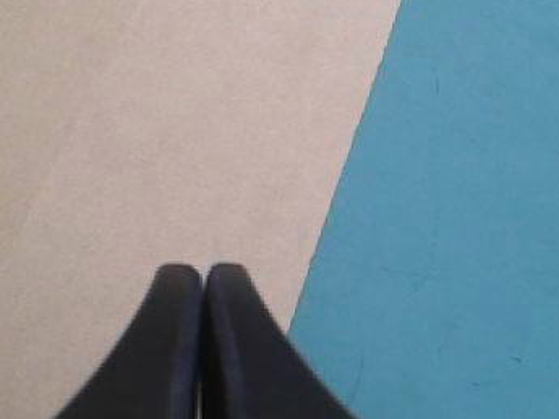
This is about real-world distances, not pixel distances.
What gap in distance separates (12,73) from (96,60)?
3.2cm

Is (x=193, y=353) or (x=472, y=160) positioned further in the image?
(x=472, y=160)

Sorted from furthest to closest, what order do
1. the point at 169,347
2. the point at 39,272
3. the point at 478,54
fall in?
the point at 478,54 → the point at 39,272 → the point at 169,347

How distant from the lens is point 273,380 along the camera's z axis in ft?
0.292

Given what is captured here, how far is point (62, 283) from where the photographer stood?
274 millimetres

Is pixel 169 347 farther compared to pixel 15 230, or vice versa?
pixel 15 230

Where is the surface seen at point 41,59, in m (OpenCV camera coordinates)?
(-0.091, -0.057, 0.295)

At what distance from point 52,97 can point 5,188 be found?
0.128 feet

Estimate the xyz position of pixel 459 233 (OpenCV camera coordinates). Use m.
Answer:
(0.067, 0.008, 0.313)

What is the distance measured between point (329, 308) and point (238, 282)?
0.184m

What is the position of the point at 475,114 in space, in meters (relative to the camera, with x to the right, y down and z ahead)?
(0.078, -0.039, 0.330)

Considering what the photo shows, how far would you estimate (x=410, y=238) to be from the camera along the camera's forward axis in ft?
1.013

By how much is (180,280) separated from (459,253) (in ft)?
0.704

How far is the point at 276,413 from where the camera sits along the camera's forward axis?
0.271 ft

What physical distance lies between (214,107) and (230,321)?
211mm

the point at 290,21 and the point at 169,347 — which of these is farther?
the point at 290,21

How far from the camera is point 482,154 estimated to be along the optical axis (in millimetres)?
325

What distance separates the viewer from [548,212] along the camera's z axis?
0.324m

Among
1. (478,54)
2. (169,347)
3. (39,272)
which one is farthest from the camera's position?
(478,54)

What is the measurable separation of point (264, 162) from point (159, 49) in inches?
2.42

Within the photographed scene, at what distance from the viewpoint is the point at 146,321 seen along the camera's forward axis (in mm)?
100

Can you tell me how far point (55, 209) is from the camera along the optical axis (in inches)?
11.04

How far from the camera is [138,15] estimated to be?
309mm
